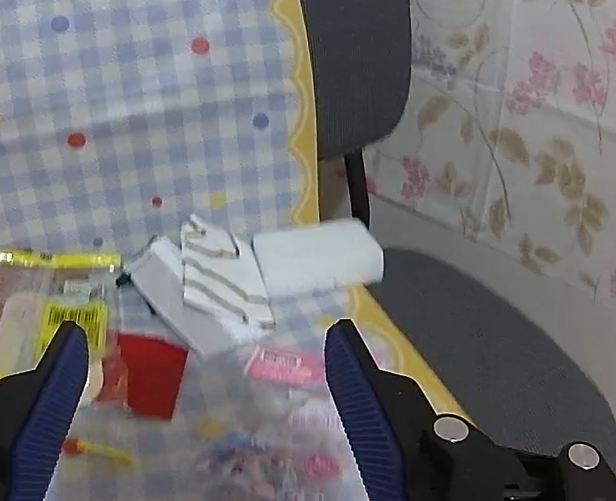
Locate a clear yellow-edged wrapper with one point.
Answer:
(41,326)

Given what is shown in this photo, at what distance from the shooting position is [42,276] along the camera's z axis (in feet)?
1.172

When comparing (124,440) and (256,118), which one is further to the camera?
(256,118)

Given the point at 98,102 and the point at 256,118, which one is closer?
the point at 98,102

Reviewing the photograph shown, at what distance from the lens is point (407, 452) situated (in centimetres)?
7.4

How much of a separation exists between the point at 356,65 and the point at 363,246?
164 mm

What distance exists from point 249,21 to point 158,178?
15.9cm

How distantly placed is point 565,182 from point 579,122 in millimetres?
65

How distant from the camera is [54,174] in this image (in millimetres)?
361

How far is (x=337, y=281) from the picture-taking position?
40.9 centimetres

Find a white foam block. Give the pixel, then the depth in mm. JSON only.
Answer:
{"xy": [317, 258], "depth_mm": 411}

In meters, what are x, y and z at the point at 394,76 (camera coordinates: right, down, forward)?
(0.088, -0.163, 0.442)

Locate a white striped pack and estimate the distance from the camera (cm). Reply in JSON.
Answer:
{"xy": [214, 278], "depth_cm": 36.7}

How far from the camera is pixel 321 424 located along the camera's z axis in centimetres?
28.9

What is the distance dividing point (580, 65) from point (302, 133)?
0.962 ft

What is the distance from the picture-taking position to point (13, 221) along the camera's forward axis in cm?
36.2

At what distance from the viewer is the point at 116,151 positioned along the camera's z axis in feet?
1.232

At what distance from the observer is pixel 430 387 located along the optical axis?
12.33 inches

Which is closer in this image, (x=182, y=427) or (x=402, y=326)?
(x=182, y=427)

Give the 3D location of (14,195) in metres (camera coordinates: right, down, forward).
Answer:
(-0.244, -0.044, 0.352)
